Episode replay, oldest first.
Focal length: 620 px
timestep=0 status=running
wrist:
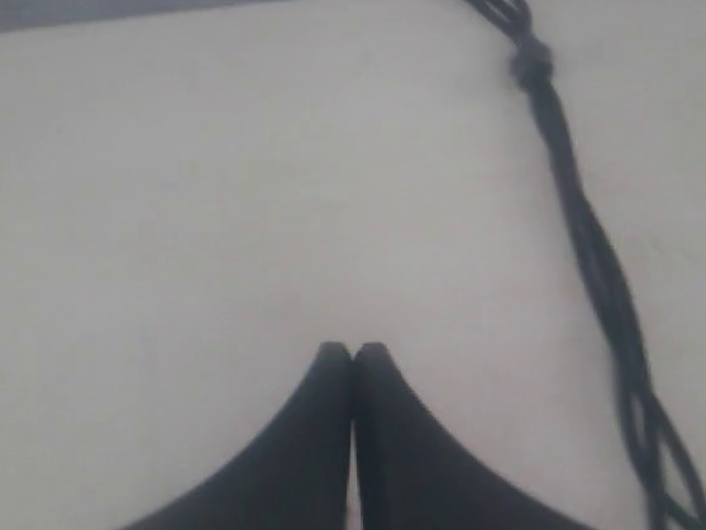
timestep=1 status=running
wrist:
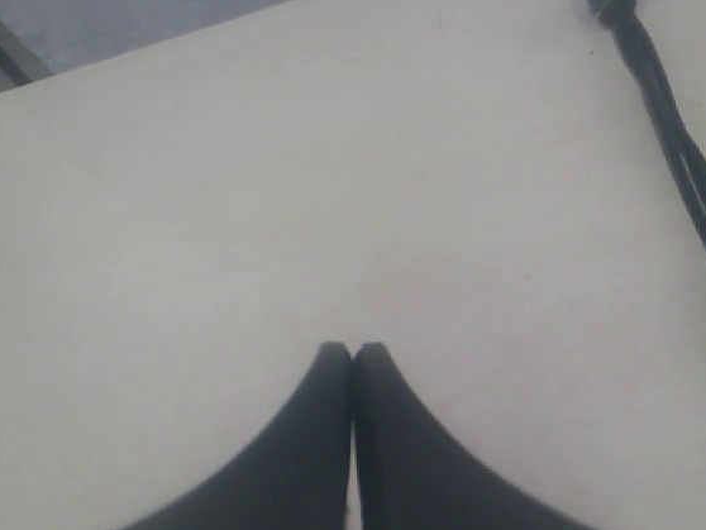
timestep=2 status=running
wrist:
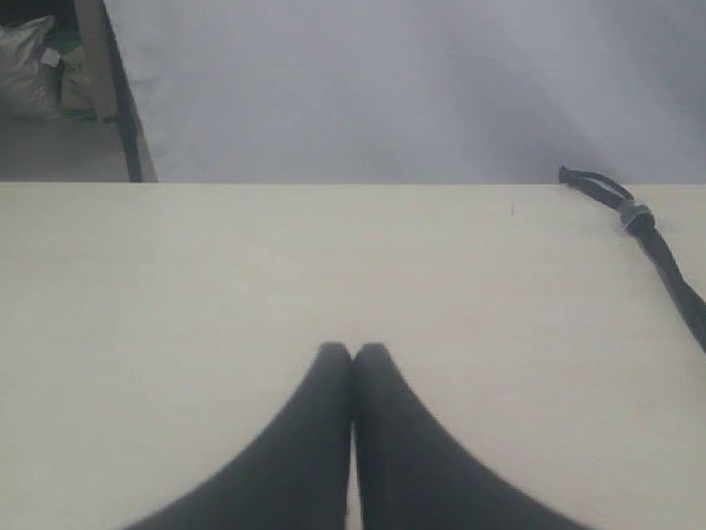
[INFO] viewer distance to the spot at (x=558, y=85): 0.914 m
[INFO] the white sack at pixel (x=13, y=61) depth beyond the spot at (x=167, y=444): 2.324 m
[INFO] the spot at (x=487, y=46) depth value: 0.889 m
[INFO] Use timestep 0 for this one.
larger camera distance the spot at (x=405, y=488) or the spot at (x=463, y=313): the spot at (x=463, y=313)
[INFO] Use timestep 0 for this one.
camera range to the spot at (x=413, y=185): 0.423 m
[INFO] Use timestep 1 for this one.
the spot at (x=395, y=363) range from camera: 0.362 m
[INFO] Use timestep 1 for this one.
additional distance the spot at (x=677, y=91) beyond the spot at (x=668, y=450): 0.099 m
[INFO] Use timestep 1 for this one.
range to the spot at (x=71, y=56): 0.808 m
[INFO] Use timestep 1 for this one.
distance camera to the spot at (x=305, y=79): 0.492 m
